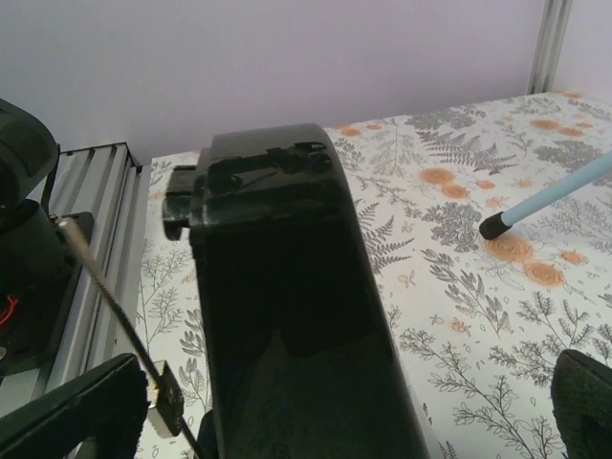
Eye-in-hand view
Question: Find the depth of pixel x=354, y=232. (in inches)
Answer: 2.8 in

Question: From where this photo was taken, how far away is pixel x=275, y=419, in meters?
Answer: 0.081 m

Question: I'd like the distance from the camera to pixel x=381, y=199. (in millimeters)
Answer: 440 mm

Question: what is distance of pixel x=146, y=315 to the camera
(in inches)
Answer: 13.1 in

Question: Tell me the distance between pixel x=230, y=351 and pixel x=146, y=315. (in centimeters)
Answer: 28.2 cm

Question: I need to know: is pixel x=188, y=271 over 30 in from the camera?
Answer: no

